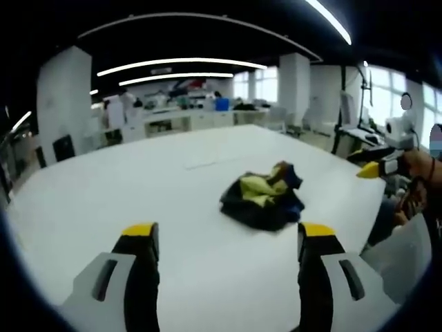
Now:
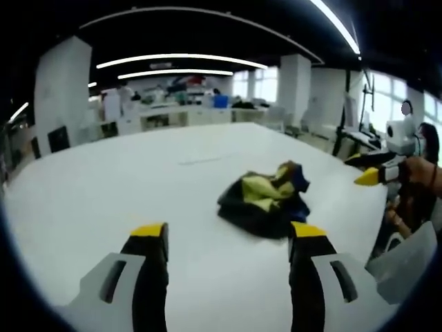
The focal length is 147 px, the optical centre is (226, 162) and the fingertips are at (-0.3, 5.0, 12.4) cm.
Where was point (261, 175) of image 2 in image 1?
[257, 175]
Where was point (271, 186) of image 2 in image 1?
[266, 184]
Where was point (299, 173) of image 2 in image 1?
[291, 172]
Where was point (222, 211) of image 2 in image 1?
[225, 208]
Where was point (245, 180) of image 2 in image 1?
[243, 180]
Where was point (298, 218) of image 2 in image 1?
[292, 213]
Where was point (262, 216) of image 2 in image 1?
[259, 211]
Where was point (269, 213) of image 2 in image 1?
[264, 208]
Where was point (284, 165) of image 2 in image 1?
[277, 165]
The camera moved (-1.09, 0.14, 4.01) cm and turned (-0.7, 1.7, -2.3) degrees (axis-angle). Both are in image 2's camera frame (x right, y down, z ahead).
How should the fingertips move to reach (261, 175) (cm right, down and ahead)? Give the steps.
Same point in image 1: (257, 175)
Lens distortion: small
Corrected for the turn = (257, 175) rotated by (0.7, -1.7, 2.3) degrees = (252, 174)
Parallax in x = 252 - 261 = -9 px, too small to triangulate
Estimated depth: about 31.4 cm
Right of the camera = (x - centre x) * depth / focal length = (261 - 226) * 31.4 / 147 = 7.5 cm
Down from the camera = (y - centre y) * depth / focal length = (175 - 162) * 31.4 / 147 = 2.8 cm
Offset = (right, down, depth) - fingertips = (7.5, 2.8, 31.4) - (-0.3, 5.0, 12.4) = (7.8, -2.2, 19.0) cm
Between the fingers? no
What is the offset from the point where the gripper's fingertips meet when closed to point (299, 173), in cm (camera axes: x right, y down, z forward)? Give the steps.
Same point in image 1: (291, 172)
Lens distortion: too large to triangulate
Estimated depth: about 28.2 cm
Right of the camera: about 15.2 cm
Down from the camera: about 2.3 cm
Offset = (right, down, depth) - fingertips = (15.2, 2.3, 28.2) - (-0.3, 5.0, 12.4) = (15.5, -2.7, 15.8) cm
Between the fingers? no
